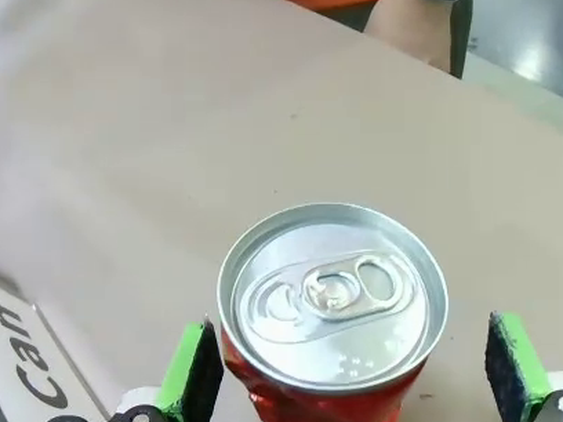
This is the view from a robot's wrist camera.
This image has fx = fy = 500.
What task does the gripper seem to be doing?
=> Reaching to grasp a drink can
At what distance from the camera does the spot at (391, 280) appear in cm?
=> 11.0 cm
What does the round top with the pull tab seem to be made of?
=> Shiny silver metal
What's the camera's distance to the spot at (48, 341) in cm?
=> 24.1 cm
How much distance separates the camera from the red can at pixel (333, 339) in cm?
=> 10.1 cm
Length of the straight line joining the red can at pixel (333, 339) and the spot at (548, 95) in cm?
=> 160.9 cm
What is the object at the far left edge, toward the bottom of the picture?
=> It is a white card or sign with the word "Can" printed on it in dark letters.
